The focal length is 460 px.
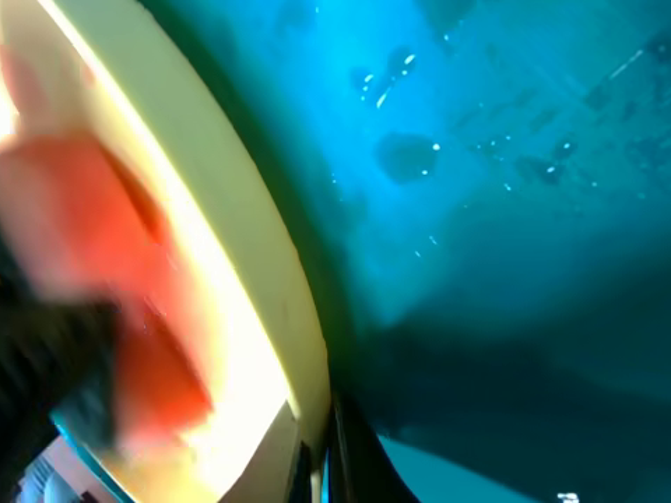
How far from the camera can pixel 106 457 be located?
0.150m

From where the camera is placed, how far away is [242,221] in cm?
7.4

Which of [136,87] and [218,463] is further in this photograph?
[218,463]

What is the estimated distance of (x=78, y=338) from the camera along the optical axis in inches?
4.80

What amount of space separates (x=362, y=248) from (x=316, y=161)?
16 millimetres

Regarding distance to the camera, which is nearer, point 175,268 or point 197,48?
point 197,48

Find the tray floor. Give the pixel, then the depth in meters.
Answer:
[547,166], 0.053 meters

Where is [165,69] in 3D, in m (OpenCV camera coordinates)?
(-0.028, -0.030, 0.072)

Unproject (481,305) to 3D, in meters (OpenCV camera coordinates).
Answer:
(0.021, 0.008, 0.067)

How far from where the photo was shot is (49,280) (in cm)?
11.6

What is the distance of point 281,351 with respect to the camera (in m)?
0.076

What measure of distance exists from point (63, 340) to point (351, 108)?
10.2 centimetres

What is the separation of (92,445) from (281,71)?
5.53 inches

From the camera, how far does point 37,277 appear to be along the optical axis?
117mm

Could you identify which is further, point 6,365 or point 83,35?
point 6,365

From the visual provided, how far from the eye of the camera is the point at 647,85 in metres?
0.045

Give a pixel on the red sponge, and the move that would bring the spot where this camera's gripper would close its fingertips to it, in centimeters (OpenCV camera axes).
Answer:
[105,239], offset (-5.1, -3.7, 1.2)

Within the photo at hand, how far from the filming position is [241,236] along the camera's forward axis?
0.239 ft

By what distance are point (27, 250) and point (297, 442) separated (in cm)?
9.1
